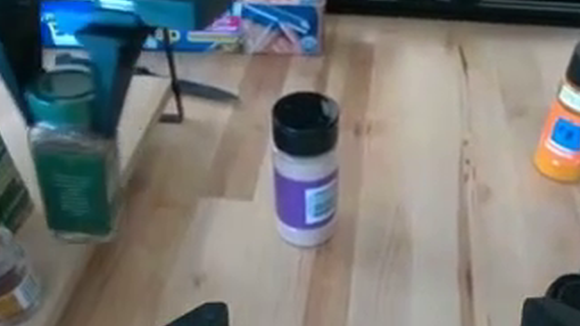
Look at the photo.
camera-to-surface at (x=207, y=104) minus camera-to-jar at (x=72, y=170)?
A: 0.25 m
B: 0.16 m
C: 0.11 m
A

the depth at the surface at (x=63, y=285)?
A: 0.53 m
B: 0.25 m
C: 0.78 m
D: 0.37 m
D

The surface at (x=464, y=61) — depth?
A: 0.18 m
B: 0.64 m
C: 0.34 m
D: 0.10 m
B

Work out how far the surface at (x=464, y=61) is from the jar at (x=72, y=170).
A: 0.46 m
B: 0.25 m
A

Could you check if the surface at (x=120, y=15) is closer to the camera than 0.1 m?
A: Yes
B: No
B

